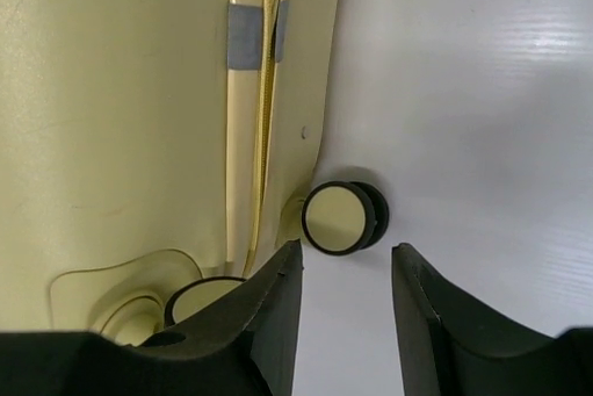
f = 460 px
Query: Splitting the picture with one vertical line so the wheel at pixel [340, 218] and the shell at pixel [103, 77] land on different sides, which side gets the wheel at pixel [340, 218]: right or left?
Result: right
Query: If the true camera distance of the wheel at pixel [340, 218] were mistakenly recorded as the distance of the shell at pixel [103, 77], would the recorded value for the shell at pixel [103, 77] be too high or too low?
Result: too high
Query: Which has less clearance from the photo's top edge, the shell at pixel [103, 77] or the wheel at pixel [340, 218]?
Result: the shell
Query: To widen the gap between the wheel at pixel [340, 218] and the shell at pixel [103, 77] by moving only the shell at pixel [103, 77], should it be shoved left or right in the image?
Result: left
